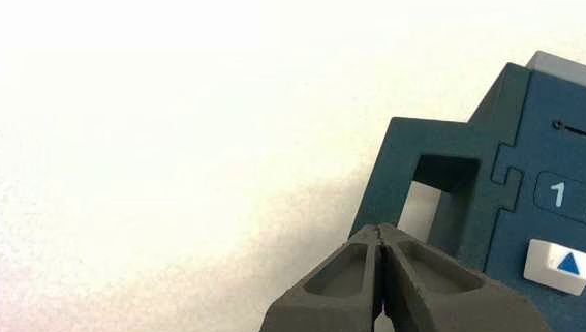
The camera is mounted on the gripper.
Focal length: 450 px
Which one is more in the foreground, the surface at 398,54 or the surface at 347,296? -> The nearer one is the surface at 347,296.
What's the camera's distance to the surface at 402,57? -> Approximately 10.8 in.
Depth estimate for the surface at 528,8, please. -> It's about 11.1 in away.
Between the surface at 167,54 and the surface at 526,141, which is further from where the shot was taken? -> The surface at 167,54, by depth.
how far between the surface at 526,141 and the surface at 167,54 -> Close to 8.4 in.
Estimate the distance that separates the surface at 528,8 and the surface at 398,54. -> Estimated: 3.9 in.
